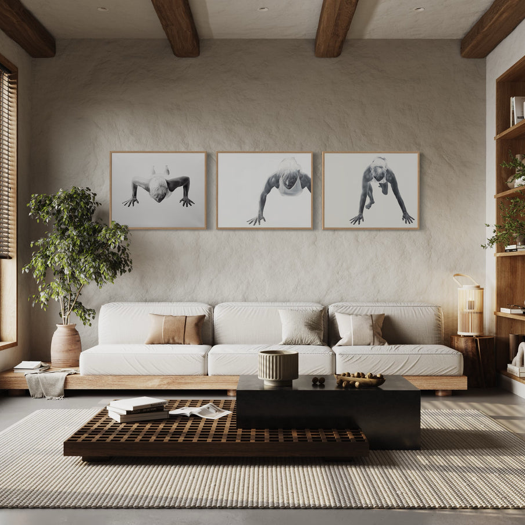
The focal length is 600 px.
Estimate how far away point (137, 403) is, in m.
3.697
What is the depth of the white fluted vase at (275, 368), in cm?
358.2
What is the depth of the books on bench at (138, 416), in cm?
363.2
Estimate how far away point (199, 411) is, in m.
3.807
